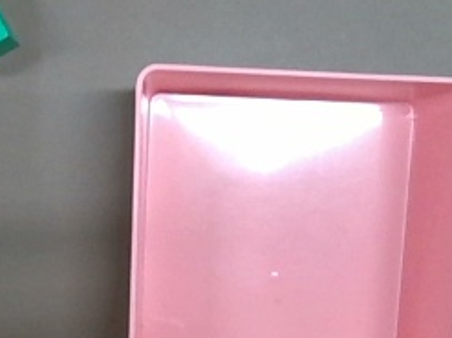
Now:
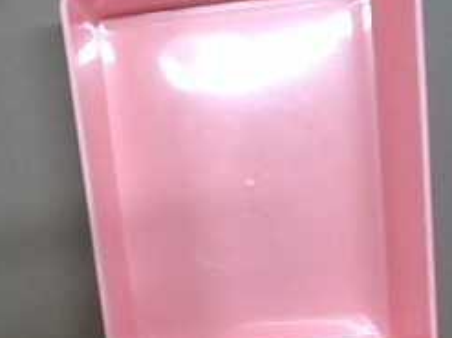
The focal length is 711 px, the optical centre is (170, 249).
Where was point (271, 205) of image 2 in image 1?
[293, 298]
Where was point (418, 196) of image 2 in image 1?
[448, 315]
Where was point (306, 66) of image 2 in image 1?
[346, 170]
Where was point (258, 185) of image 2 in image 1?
[283, 277]
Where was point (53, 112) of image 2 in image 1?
[91, 176]
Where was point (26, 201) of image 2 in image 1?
[47, 261]
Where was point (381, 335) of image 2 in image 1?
out of view
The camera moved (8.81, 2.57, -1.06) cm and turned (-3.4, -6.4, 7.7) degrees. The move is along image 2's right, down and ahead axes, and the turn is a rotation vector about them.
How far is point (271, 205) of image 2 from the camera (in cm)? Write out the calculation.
Match in image 1: (293, 298)
Lens distortion: small
With the camera's turn undone = (293, 298) rotated by (3.4, 6.4, -7.7) degrees = (379, 234)
Parallax in x = 379 - 271 = 108 px
Pixels from centre = 379 - 170 = 209 px
Depth = (focal length * move right - pixels from centre * move ahead) / parallax = (711 * 8.81 - 209 * (-1.06)) / 108 = (6263.91 - (-221.54)) / 108 = 6485.45 / 108 = 60.1 cm
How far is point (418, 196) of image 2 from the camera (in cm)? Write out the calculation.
Match in image 1: (448, 315)
Lens distortion: small
With the camera's turn undone = (448, 315) rotated by (3.4, 6.4, -7.7) degrees = (547, 230)
Parallax in x = 547 - 418 = 129 px
Pixels from centre = 547 - 170 = 377 px
Depth = (focal length * move right - pixels from centre * move ahead) / parallax = (711 * 8.81 - 377 * (-1.06)) / 129 = (6263.91 - (-399.62)) / 129 = 6663.53 / 129 = 51.7 cm
